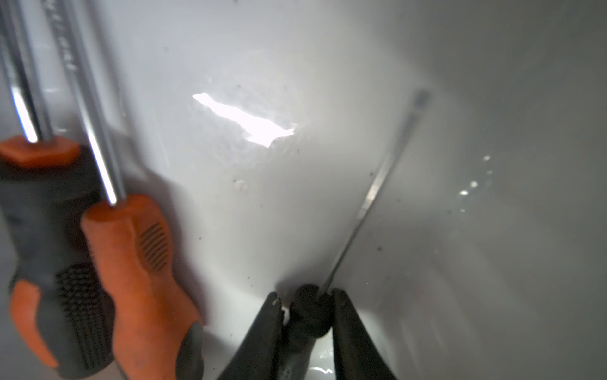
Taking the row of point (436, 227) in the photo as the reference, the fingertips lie below it.
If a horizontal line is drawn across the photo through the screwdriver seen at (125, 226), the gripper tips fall below it.
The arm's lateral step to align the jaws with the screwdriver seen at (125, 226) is 6 cm to the left.
